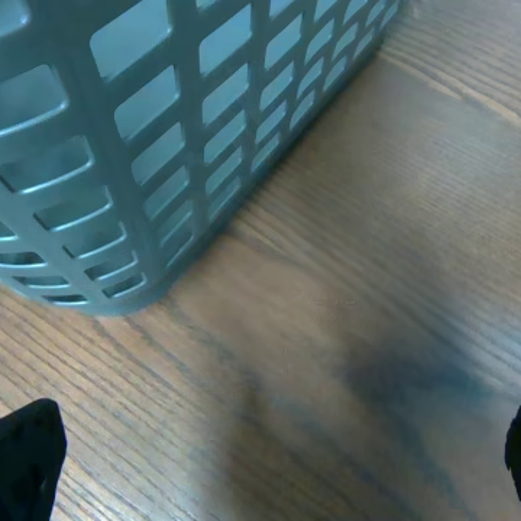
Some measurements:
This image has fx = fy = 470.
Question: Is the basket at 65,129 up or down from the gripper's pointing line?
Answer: up

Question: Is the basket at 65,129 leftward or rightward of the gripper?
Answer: left

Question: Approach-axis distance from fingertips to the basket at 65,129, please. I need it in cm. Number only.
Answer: 4.6

